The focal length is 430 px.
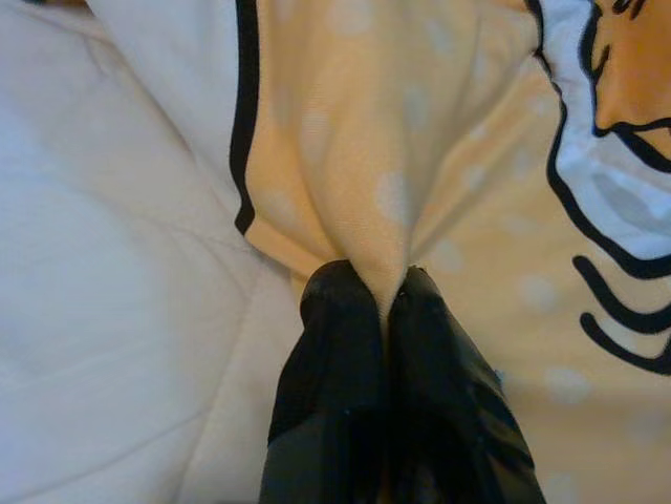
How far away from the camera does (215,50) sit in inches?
4.75

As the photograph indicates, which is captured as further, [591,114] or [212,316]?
[591,114]

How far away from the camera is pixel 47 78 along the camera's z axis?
15.3 cm

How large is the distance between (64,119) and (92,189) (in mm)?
33

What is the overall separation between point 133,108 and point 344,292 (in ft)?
0.39

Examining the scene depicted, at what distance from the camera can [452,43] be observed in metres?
0.12

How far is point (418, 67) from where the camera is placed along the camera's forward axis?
0.10 meters

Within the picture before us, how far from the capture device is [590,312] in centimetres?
11.3

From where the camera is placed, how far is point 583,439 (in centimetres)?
9.7

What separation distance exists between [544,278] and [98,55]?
0.572 ft

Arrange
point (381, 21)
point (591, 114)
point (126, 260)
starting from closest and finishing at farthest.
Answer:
point (381, 21) < point (126, 260) < point (591, 114)

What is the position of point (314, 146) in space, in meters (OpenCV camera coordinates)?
(-0.005, -0.024, 0.094)

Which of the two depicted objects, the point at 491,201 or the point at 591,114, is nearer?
the point at 491,201

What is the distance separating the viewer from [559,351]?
105 mm

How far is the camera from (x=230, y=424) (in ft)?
0.35

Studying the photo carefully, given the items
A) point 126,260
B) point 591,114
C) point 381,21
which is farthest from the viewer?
point 591,114

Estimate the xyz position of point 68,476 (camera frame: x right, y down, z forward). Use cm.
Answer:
(-6.3, 5.2, 10.0)

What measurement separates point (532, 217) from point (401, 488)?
0.09 meters

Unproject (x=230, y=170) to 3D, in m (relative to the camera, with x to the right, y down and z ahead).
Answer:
(-0.032, -0.025, 0.127)

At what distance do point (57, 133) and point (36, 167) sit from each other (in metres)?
0.01

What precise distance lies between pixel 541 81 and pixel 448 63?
0.220ft

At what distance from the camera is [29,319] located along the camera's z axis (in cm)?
11.3
